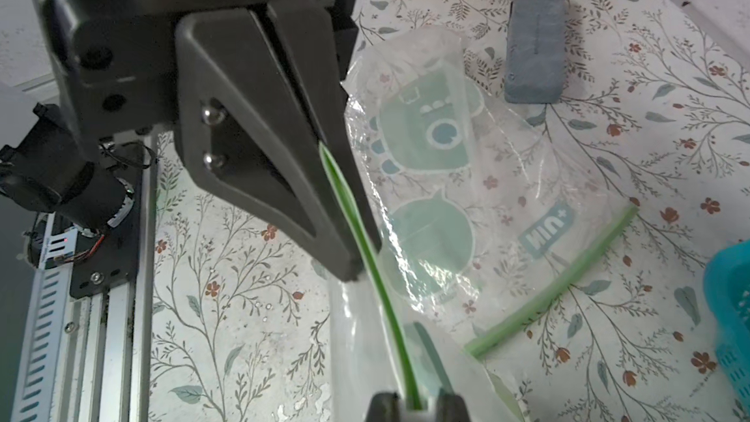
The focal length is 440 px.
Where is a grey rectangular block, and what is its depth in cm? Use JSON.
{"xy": [538, 8], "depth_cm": 56.9}
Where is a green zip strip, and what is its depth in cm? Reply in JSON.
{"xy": [508, 329], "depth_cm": 39.7}
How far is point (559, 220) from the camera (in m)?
0.446
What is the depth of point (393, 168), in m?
0.506
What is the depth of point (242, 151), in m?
0.150
